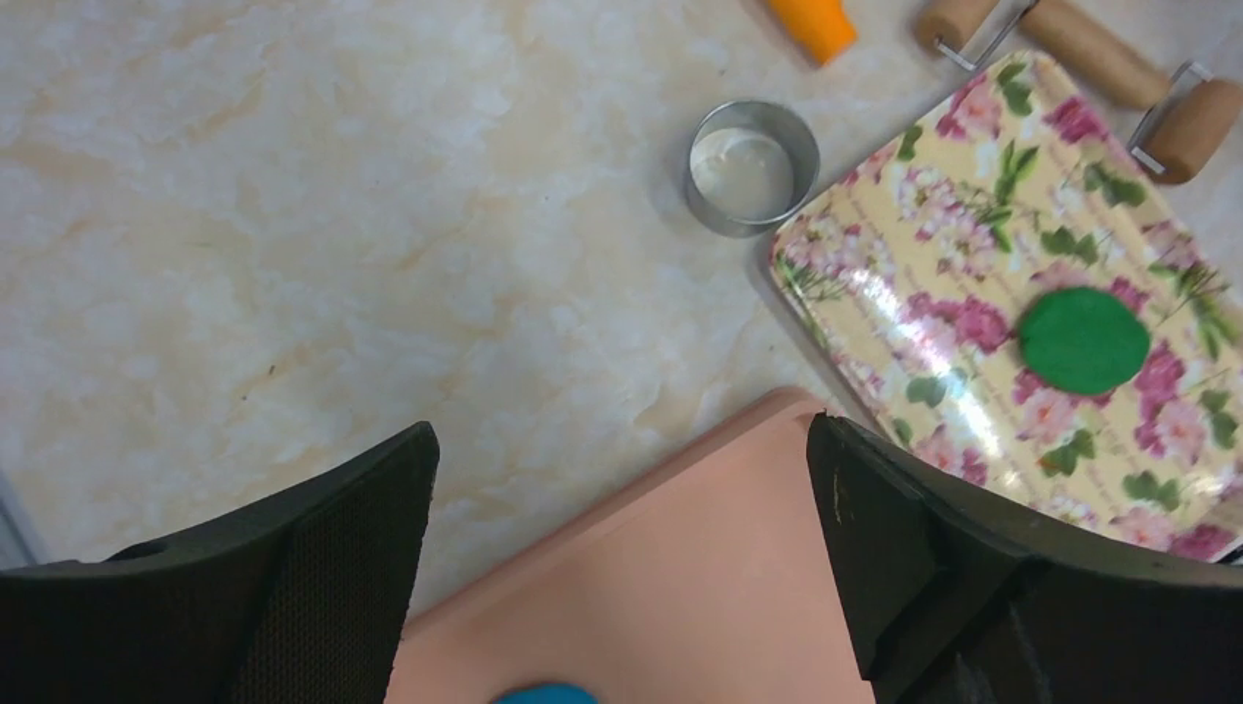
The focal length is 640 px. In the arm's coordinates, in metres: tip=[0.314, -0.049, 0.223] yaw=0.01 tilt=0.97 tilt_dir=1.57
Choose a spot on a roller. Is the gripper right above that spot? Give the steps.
Roller: at (1189, 135)
Going straight down, the gripper lands at: (624, 425)
Gap right in the image ≈ 0.321 m
Gap up in the image ≈ 0.164 m
Image right, in the arm's axes = (cos(yaw), sin(yaw)) = (cos(0.01), sin(0.01)) = (1.000, 0.010)
Image up, in the arm's axes = (-sin(yaw), cos(yaw)) = (-0.010, 1.000)
Move = gap right × image right + gap up × image up = 0.321 × (1.000, 0.010) + 0.164 × (-0.010, 1.000) = (0.319, 0.167) m
Goal = tip + move = (0.314, -0.049) + (0.319, 0.167) = (0.633, 0.118) m
Distance to move = √(0.319² + 0.167²) = 0.360 m
Lined up (within 0.02 m)? 0.360 ≥ 0.02, so no
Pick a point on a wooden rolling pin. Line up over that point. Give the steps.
Wooden rolling pin: at (1116, 81)
Going straight down, the gripper lands at: (624, 425)
Gap right in the image ≈ 0.285 m
Gap up in the image ≈ 0.198 m
Image right, in the arm's axes = (cos(yaw), sin(yaw)) = (cos(0.01), sin(0.01)) = (1.000, 0.010)
Image up, in the arm's axes = (-sin(yaw), cos(yaw)) = (-0.010, 1.000)
Move = gap right × image right + gap up × image up = 0.285 × (1.000, 0.010) + 0.198 × (-0.010, 1.000) = (0.283, 0.201) m
Goal = tip + move = (0.314, -0.049) + (0.283, 0.201) = (0.597, 0.152) m
Distance to move = √(0.283² + 0.201²) = 0.347 m
Lined up before moving (within 0.02 m)? 0.347 ≥ 0.02, so no
